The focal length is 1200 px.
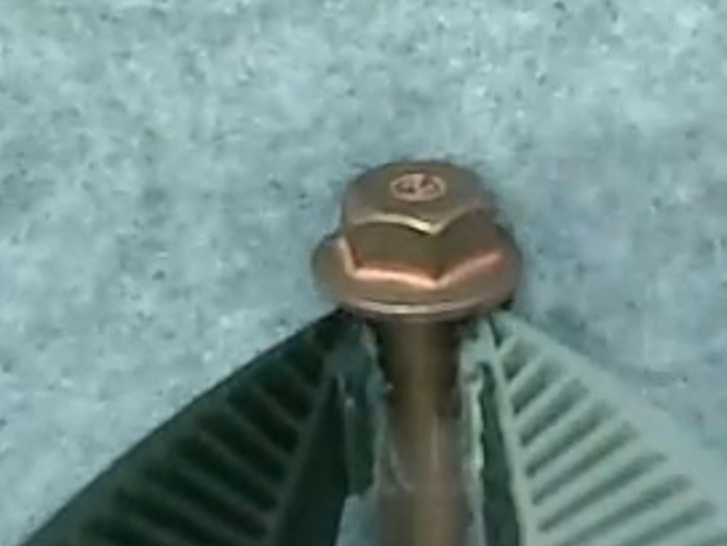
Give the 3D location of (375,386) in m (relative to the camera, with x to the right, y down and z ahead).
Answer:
(0.001, 0.011, 0.114)

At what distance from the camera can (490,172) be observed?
0.111 meters

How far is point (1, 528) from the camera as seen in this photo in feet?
0.443

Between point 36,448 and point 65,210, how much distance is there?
1.09 inches

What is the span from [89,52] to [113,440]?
1.63 inches

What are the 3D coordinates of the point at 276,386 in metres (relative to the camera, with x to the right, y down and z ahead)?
(-0.008, 0.010, 0.111)

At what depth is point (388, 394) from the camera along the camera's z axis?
115mm

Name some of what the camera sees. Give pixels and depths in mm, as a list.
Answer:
- copper bolt (418, 432): 114 mm

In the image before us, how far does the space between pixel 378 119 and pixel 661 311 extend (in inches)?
1.31

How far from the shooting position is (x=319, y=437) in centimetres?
10.8

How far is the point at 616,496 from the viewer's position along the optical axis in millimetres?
95

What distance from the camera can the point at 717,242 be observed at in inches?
4.42

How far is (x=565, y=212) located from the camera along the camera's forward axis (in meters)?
0.112

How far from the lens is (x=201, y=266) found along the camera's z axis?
11.8 cm
